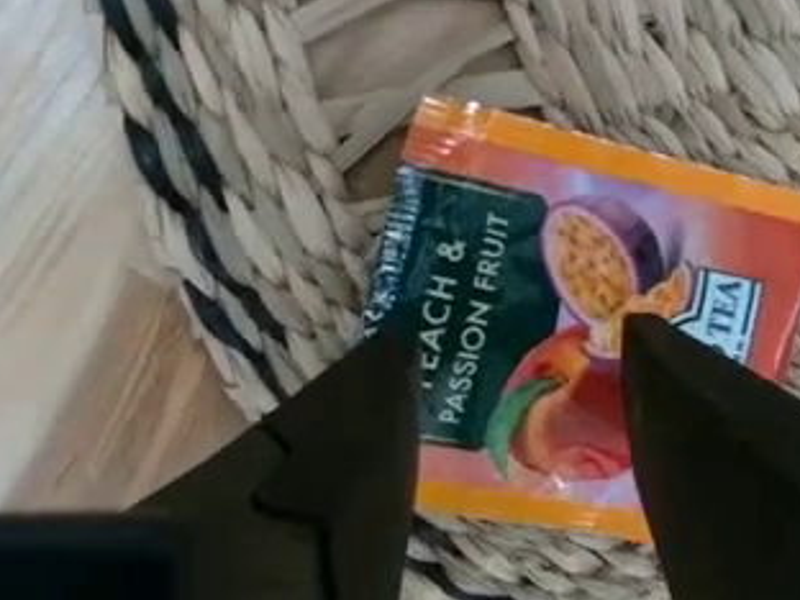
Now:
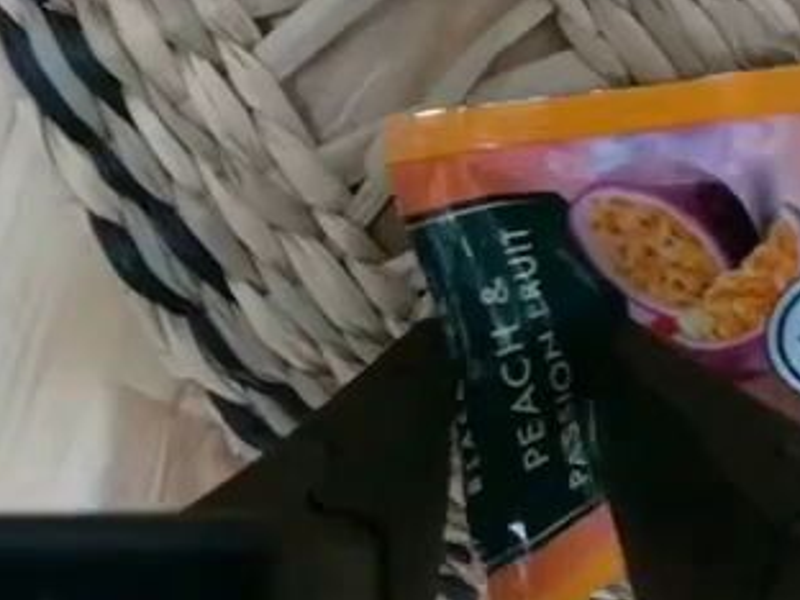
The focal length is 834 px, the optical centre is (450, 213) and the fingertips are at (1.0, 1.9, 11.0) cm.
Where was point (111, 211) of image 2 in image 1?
[143, 116]
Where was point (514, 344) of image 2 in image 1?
[445, 293]
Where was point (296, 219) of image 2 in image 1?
[291, 154]
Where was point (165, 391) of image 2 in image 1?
[160, 276]
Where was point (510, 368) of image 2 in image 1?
[432, 306]
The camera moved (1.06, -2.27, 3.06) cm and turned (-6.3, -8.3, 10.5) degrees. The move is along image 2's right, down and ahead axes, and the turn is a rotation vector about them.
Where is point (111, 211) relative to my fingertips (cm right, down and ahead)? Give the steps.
Match in image 1: (143, 116)
Lens distortion: small
Without the rotation = (143, 116) rotated by (6.3, 8.3, -10.5) degrees = (250, 74)
Shift in x = 250 - 111 = 139 px
Pixels from centre = 250 - 450 = -200 px
Depth = (focal length × move right - pixels from centre × move ahead) / shift = (834 × 1.06 - (-200) × 3.06) / 139 = (884.04 - (-612)) / 139 = 1496.04 / 139 = 10.8 cm
Right of the camera = (x - centre x) × depth / focal length = (111 - 450) × 10.8 / 834 = -4.4 cm
Down from the camera = (y - centre y) × depth / focal length = (211 - 213) × 10.8 / 834 = 0.0 cm
From the fingertips = (right, down, depth) - fingertips = (-4.4, 0.0, 10.8) - (1.0, 1.9, 11.0) = (-5.4, -1.9, -0.2) cm
Between the fingers? no
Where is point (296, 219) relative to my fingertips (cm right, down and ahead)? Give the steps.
Match in image 1: (291, 154)
Lens distortion: small
Without the rotation = (291, 154) rotated by (6.3, 8.3, -10.5) degrees = (396, 82)
Shift in y = 82 - 219 = -137 px
Pixels from centre = 82 - 213 = -131 px
Depth = (focal length × move down - pixels from centre × move ahead) / shift = (834 × (-2.27) - (-131) × 3.06) / (-137) = (-1893.18 - (-400.86)) / (-137) = -1492.32 / (-137) = 10.9 cm
Right of the camera = (x - centre x) × depth / focal length = (296 - 450) × 10.9 / 834 = -2.0 cm
Down from the camera = (y - centre y) × depth / focal length = (219 - 213) × 10.9 / 834 = 0.1 cm
From the fingertips = (right, down, depth) - fingertips = (-2.0, 0.1, 10.9) - (1.0, 1.9, 11.0) = (-3.0, -1.8, -0.1) cm
Between the fingers? maybe
